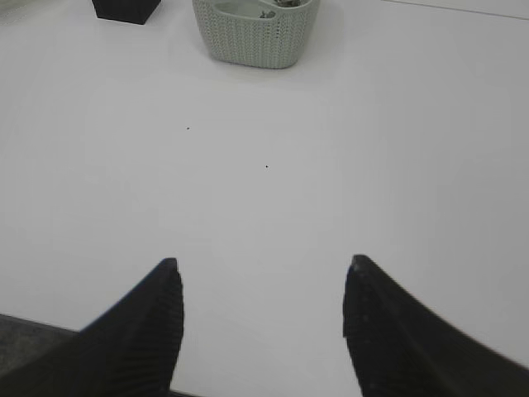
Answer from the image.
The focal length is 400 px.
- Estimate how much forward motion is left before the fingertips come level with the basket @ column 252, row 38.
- 16.1in.
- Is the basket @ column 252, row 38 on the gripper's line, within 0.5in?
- No.
